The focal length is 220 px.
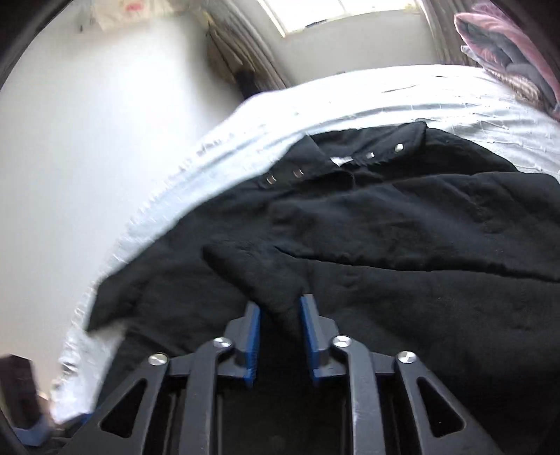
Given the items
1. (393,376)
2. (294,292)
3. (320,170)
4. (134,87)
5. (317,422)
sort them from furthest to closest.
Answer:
(134,87) > (320,170) > (294,292) > (317,422) > (393,376)

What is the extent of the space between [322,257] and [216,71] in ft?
7.259

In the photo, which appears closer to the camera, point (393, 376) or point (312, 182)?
point (393, 376)

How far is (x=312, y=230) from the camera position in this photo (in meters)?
0.178

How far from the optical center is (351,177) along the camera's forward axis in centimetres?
20.1

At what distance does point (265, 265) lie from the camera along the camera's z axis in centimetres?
15.1

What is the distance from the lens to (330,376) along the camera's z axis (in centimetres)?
6.3

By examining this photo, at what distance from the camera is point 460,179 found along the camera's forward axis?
0.433 feet

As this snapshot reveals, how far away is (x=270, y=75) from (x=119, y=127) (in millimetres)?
1386

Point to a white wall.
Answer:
(87, 139)

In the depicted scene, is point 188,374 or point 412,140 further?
point 412,140

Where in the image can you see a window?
[335,13]

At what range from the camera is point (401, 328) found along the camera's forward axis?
103 mm

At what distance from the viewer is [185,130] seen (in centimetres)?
135.9

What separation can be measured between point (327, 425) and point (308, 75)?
2323mm

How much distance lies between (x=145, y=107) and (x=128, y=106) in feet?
0.444

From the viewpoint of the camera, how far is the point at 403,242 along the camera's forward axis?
5.33 inches

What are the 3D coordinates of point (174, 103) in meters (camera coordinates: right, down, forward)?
(-0.811, -1.082, 1.242)

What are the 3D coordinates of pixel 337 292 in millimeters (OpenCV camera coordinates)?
(37, 30, 135)
